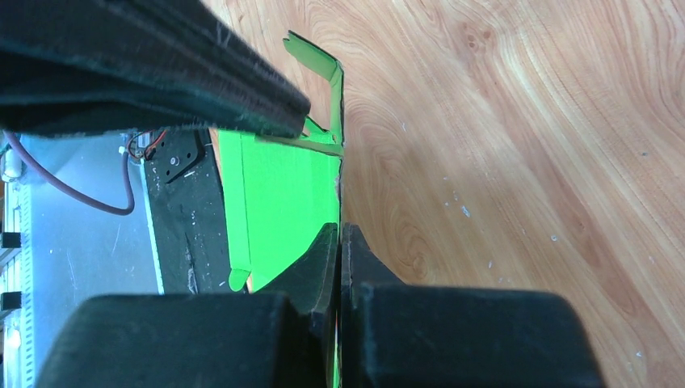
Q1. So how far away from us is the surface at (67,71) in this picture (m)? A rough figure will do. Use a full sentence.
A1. Looking through the camera, the surface at (67,71) is about 0.08 m away.

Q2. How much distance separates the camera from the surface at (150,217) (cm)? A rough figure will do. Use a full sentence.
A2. Looking through the camera, the surface at (150,217) is about 42 cm away.

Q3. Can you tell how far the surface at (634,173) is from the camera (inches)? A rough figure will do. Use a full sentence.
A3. The surface at (634,173) appears at a camera distance of 8 in.

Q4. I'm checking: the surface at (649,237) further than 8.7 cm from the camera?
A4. yep

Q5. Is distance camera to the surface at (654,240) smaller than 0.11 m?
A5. nope

